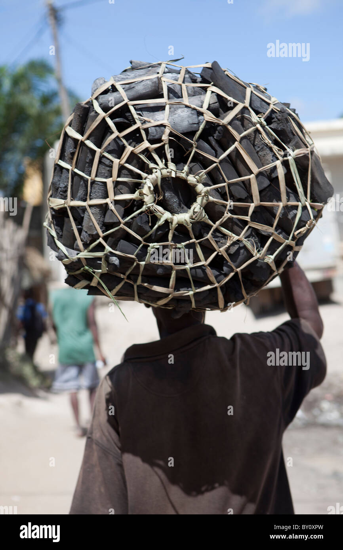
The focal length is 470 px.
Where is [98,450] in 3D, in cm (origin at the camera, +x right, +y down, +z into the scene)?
(-24, 58, 155)

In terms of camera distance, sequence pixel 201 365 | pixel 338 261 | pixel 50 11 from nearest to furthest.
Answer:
pixel 201 365
pixel 338 261
pixel 50 11

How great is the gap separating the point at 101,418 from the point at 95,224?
2.27ft

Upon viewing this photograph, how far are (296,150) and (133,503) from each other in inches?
47.1

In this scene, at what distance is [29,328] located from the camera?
8.12m

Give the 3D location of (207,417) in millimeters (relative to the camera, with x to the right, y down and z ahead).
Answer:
(116, 456, 1506)

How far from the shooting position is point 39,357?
11.9 meters

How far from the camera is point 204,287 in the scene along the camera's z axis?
1272 millimetres

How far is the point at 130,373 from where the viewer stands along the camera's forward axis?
5.01ft

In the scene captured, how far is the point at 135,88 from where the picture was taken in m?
1.23

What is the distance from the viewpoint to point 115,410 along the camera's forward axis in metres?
1.53

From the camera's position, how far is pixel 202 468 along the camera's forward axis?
152 cm

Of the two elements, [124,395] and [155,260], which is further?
[124,395]

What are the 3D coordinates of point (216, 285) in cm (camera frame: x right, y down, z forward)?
(12, 3, 126)

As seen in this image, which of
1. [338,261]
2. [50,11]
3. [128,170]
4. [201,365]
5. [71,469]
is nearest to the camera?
[128,170]

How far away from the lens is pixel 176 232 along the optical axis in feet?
4.09

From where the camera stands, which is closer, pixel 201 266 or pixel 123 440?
pixel 201 266

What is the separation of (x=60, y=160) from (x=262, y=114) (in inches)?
22.5

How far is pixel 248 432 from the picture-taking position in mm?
1525

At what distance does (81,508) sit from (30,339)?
7.03m

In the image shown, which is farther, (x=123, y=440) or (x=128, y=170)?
(x=123, y=440)

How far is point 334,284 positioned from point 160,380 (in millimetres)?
7893

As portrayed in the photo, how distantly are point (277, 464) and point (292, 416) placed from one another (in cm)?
17
